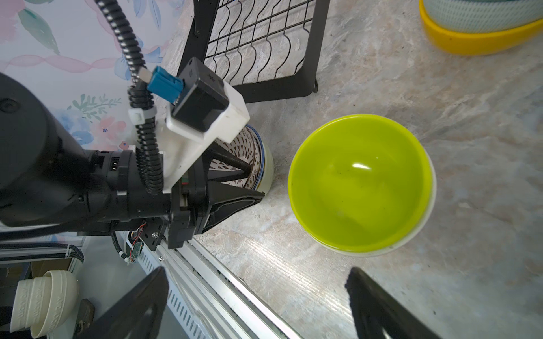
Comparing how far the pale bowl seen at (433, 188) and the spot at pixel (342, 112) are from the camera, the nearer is the pale bowl seen at (433, 188).
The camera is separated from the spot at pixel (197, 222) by 18.6 centimetres.
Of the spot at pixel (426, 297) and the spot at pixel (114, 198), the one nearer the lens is the spot at pixel (114, 198).
